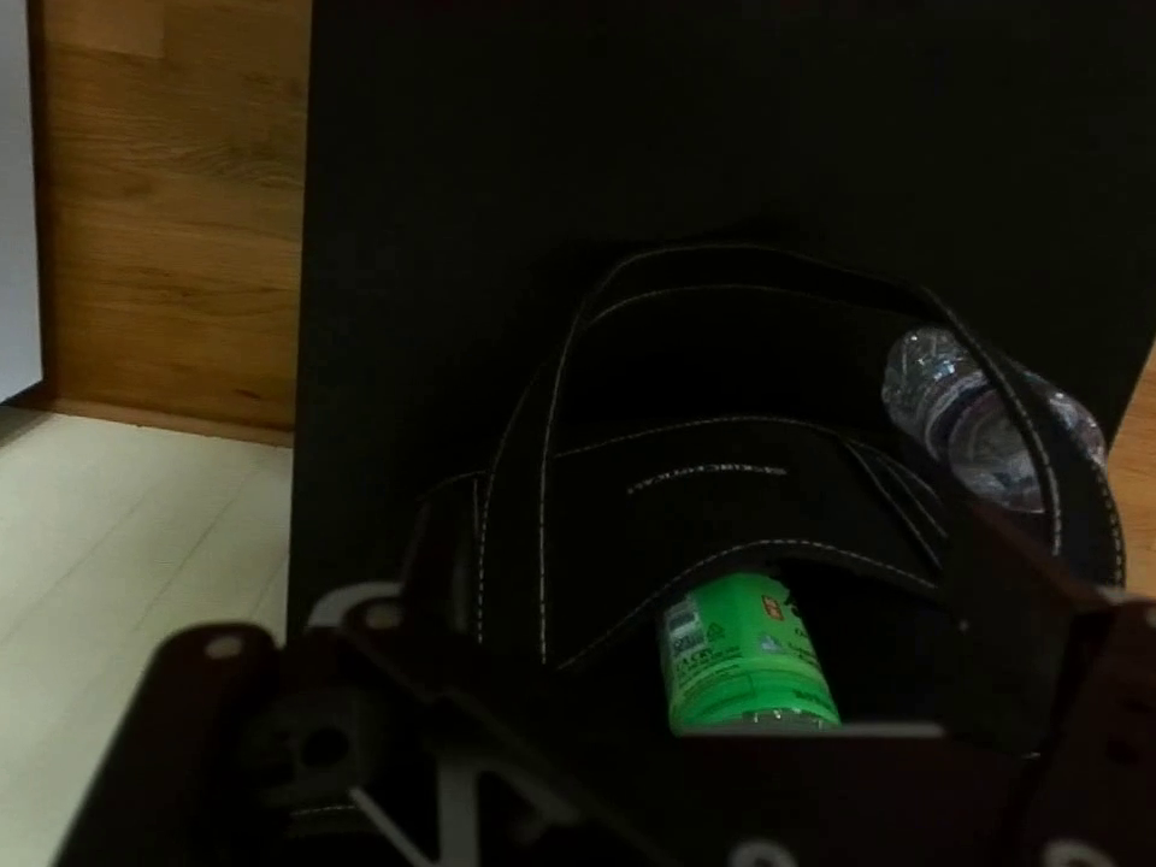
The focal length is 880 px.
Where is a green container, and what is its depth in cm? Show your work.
Location: (741, 650)
Opposite edges: (661, 666), (813, 646)
Span in the image = √((813 - 661)² + (666 - 646)²) = 153 px
Physical span ≈ 6.4 cm
Depth = focal length × physical span / span in the image = 880 × 6.4 / 153 = 36.8 cm
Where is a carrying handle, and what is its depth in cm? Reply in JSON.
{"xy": [759, 266], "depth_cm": 52.4}
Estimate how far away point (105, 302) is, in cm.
104.6
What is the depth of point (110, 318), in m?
1.052
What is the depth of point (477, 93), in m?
0.520
